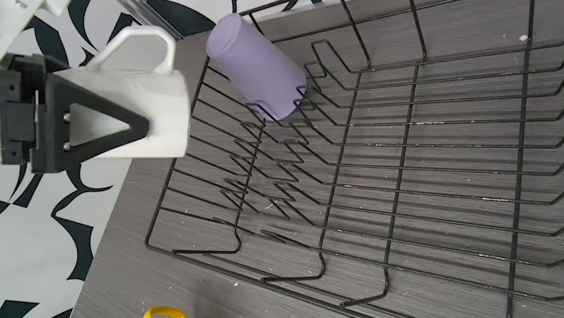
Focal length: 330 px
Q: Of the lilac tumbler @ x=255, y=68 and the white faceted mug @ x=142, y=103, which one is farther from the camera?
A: It's the lilac tumbler.
